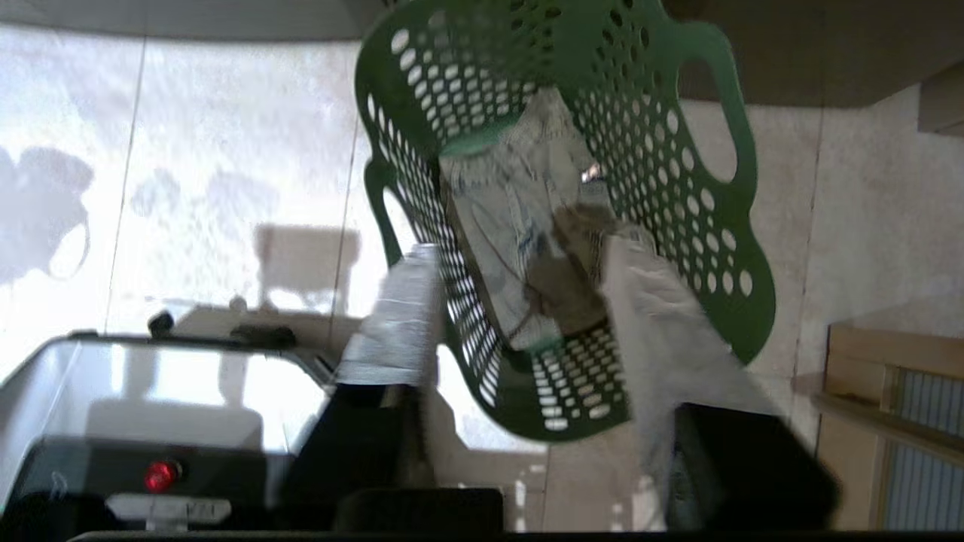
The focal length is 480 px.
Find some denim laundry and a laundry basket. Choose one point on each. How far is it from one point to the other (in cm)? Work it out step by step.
Denim laundry: at (530, 215), depth ≈ 64.4 cm
Laundry basket: at (460, 57), depth ≈ 50.3 cm
Gap across the image ≈ 17.3 cm
Depth gap = 64.4 − 50.3 = 14.1 cm
Straight-line distance = √(gap across the image² + depth gap²) = √(17.3² + 14.1²) = 22.3 cm
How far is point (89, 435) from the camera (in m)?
0.444
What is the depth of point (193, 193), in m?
0.707
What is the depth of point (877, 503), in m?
0.575
